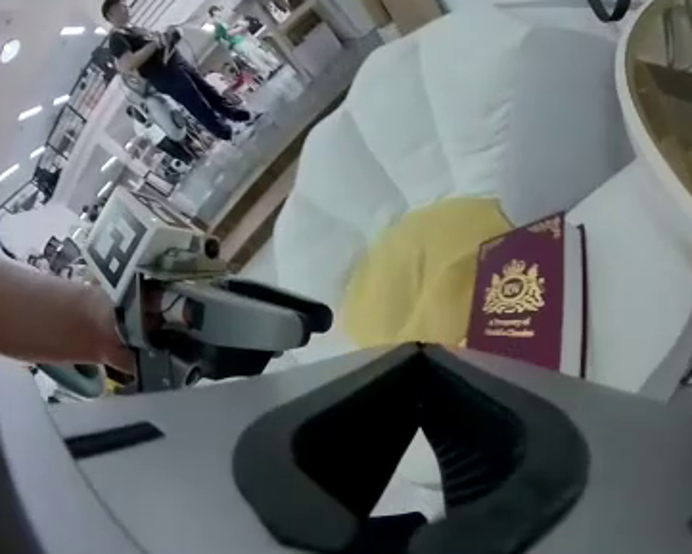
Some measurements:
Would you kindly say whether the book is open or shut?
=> The book is shut.
depth of the book at column 522, row 294
A rough figure will do. Answer in a sentence.
=> I'd say 284 mm.
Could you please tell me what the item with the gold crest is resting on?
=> It is resting on a white and yellow cushioned surface shaped like a flower.
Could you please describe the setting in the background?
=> It is a bright indoor space with ceiling lights, shelves and a person standing amid equipment.
Check: the spot at pixel column 382, row 221 nearer than 520 mm to camera?
=> no
